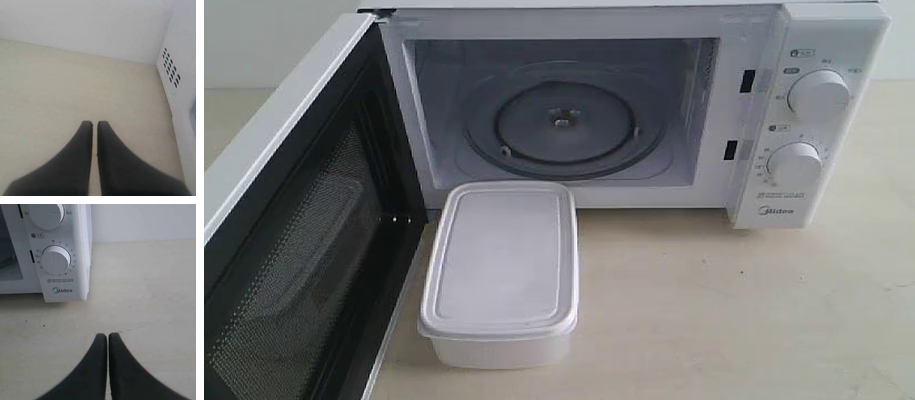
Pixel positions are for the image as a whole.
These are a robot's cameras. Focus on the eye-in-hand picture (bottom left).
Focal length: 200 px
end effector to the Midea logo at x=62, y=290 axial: 25.0 centimeters
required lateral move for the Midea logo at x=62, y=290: left
